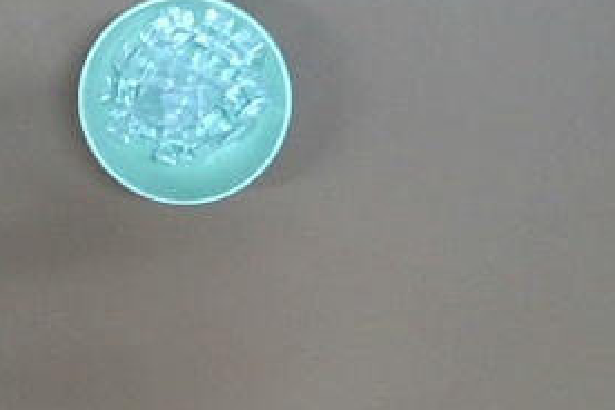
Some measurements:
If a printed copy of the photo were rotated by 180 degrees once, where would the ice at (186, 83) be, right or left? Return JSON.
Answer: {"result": "right"}
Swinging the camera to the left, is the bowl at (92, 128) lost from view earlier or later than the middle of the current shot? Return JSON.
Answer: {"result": "later"}
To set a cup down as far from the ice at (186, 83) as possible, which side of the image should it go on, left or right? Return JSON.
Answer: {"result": "right"}
